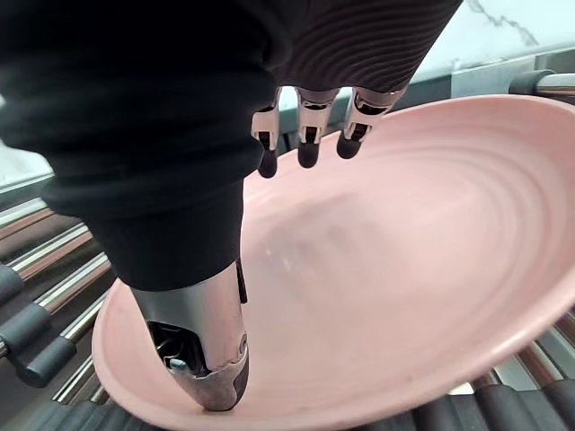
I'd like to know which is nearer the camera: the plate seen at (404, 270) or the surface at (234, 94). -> The surface at (234, 94).
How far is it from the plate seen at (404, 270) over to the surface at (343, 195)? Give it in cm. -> 8.3cm.
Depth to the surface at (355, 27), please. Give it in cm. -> 6.3cm.
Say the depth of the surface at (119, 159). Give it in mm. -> 43mm.
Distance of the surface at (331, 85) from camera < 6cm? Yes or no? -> No.
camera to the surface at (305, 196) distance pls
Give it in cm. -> 21.2cm.
